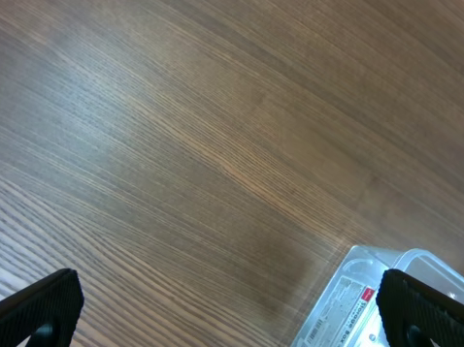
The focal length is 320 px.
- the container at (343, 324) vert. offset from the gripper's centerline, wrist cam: 0.16 m down
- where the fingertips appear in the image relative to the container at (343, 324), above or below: above
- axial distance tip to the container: 0.11 m
